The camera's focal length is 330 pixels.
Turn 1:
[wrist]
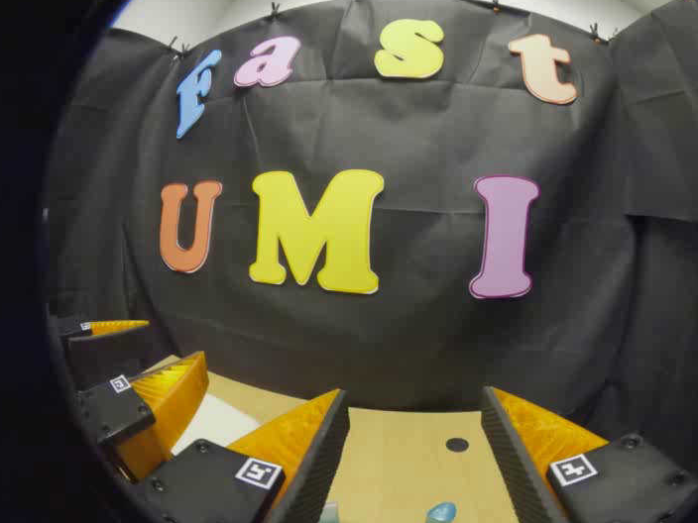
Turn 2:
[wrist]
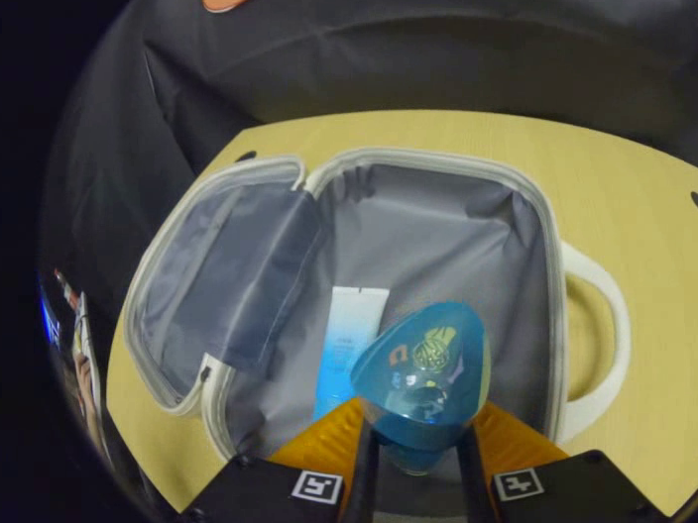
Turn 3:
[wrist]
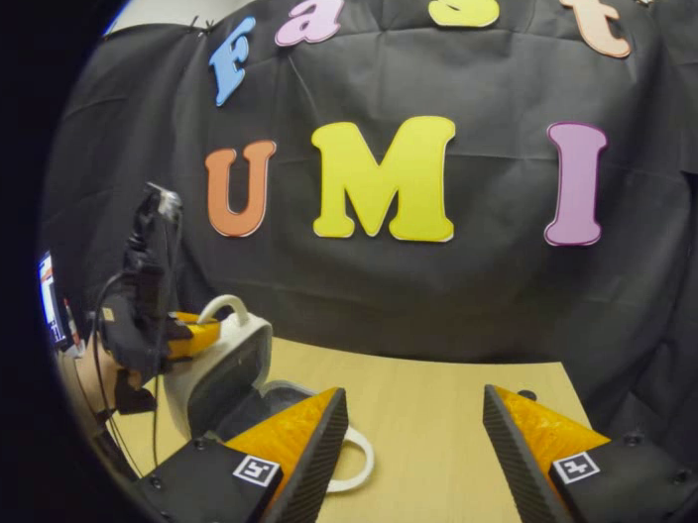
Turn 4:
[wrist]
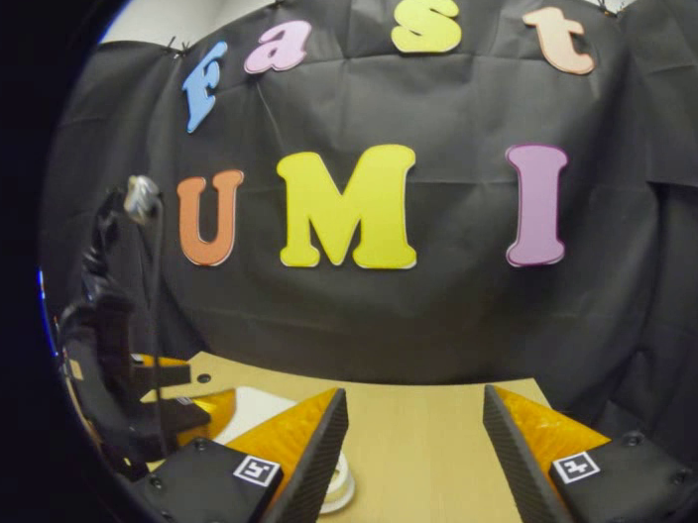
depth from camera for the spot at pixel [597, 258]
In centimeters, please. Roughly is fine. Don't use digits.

sixty-four centimetres

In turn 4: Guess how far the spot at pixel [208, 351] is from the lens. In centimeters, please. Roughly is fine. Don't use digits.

one hundred one centimetres

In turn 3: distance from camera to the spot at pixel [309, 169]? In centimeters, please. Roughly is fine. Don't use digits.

eighty-two centimetres

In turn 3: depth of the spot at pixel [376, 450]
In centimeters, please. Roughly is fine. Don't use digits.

fifty-four centimetres

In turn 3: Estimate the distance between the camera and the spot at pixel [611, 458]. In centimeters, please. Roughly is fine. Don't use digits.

five centimetres

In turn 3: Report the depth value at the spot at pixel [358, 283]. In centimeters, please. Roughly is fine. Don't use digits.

eighty-three centimetres

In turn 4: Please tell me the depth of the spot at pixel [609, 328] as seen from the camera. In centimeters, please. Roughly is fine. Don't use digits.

sixty-five centimetres

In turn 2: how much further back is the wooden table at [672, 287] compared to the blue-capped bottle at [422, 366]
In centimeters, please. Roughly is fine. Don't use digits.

thirteen centimetres

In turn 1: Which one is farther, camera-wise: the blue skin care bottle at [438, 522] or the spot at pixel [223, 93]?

the spot at pixel [223, 93]

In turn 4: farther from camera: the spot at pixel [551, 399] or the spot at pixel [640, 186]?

the spot at pixel [551, 399]

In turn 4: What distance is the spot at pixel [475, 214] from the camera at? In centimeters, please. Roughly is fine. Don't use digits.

sixty-seven centimetres

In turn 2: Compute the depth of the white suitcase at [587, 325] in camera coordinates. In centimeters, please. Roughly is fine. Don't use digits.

twenty-three centimetres

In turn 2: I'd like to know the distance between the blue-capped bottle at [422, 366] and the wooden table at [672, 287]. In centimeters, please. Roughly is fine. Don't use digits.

thirty-five centimetres

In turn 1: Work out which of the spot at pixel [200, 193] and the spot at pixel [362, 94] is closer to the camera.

the spot at pixel [362, 94]

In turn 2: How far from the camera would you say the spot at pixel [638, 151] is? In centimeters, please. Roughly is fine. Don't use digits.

thirty-five centimetres

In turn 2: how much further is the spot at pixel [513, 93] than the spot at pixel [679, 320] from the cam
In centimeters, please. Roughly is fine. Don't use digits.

twenty-eight centimetres

